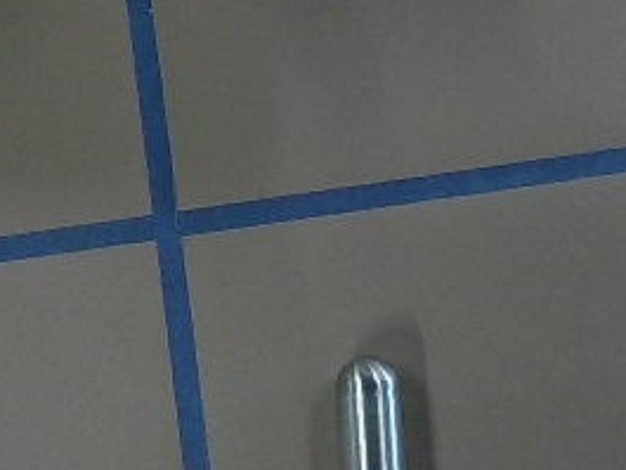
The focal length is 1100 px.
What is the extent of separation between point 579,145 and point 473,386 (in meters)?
0.100

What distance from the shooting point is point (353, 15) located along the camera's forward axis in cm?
42.0

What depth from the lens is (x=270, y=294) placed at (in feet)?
1.369

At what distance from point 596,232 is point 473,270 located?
0.161 feet

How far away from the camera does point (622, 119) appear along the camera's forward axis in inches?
16.38

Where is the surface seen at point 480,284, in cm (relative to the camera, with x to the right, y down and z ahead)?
(6.4, 1.9, 41.5)

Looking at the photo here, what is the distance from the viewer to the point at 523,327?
415 mm

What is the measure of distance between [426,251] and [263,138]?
7.6cm

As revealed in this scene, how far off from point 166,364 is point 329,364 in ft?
0.201

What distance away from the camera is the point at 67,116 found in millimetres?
421

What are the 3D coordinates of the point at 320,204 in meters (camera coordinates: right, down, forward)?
(0.003, -0.012, 0.418)

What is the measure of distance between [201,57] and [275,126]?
3.9cm

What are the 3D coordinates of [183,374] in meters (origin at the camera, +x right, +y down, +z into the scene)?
(-0.049, 0.052, 0.417)

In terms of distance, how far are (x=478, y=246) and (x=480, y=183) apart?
24 mm

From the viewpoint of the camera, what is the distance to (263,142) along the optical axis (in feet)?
1.375

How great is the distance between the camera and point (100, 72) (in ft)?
1.382

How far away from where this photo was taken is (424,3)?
419 millimetres

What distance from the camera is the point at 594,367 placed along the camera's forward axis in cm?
41.3
